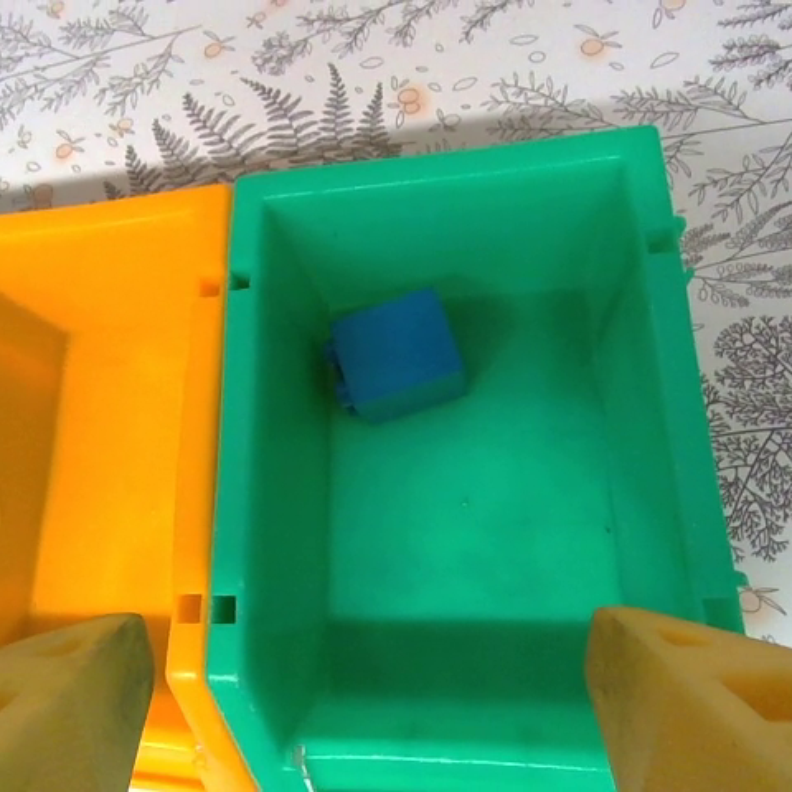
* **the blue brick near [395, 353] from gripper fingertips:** 13.0cm.
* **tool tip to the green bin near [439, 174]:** 13.1cm.
